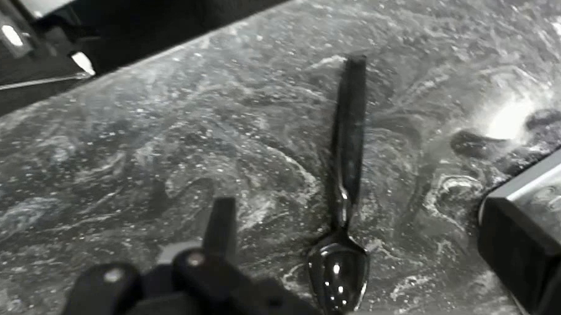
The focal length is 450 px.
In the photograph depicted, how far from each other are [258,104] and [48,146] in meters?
0.17

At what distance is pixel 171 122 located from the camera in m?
0.36

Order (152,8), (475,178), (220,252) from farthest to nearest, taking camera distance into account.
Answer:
(152,8) → (475,178) → (220,252)

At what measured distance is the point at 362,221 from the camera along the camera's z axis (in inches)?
15.79

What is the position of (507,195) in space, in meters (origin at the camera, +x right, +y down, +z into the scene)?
(0.189, 0.032, 0.382)

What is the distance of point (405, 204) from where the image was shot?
15.76 inches

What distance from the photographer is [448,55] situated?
0.37m

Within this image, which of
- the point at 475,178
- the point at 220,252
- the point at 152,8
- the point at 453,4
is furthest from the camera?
the point at 152,8

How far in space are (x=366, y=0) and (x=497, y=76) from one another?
127 mm

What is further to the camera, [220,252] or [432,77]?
[432,77]

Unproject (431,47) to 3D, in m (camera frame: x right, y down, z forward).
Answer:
(0.120, -0.087, 0.362)

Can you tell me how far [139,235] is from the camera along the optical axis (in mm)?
384

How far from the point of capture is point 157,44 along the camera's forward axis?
1268 millimetres

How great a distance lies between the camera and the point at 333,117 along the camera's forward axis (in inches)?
14.59

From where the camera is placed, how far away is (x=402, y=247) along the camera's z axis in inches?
16.25

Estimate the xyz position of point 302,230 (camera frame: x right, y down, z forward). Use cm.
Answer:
(1.9, 6.5, 39.8)

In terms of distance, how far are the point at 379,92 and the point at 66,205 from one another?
272 millimetres

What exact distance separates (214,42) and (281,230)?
0.17 meters

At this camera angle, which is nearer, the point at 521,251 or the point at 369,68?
the point at 521,251

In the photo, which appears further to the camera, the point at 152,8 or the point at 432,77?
the point at 152,8

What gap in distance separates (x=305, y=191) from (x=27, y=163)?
0.740ft

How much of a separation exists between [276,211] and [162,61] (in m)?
0.15

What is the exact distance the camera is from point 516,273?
0.14m
